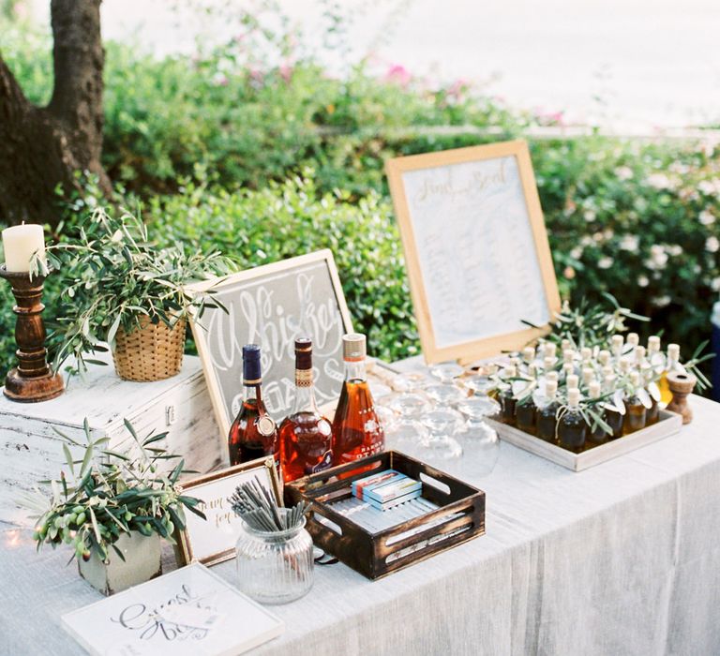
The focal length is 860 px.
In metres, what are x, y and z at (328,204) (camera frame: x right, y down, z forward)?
(-0.10, -0.41, 2.84)

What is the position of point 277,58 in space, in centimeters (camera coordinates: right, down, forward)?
(-48, -155, 495)

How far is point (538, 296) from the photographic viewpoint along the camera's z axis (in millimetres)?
2207

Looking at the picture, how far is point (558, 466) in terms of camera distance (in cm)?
162

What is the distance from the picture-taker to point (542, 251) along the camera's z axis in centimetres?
223

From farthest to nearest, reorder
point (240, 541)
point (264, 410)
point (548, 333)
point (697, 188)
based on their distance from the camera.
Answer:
1. point (697, 188)
2. point (548, 333)
3. point (264, 410)
4. point (240, 541)

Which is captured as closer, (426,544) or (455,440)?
(426,544)

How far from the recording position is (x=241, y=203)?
3127 mm

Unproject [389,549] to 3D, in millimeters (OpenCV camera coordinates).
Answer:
(43, 322, 1249)

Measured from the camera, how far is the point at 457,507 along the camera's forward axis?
1.32 m

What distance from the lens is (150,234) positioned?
112 inches

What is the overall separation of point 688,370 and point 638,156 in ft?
8.71

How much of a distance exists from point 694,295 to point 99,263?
3.28m

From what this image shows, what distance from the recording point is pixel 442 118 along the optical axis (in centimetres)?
482

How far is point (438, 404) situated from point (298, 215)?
47.3 inches

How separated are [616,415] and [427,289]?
61 cm

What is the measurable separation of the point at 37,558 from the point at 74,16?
2.32 m

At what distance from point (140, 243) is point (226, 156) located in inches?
119

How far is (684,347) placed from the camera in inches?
162

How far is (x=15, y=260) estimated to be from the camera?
1.43 meters

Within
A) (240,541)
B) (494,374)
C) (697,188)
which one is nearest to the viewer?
(240,541)

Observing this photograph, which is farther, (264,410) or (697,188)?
(697,188)

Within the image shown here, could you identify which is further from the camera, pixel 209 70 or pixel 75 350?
pixel 209 70
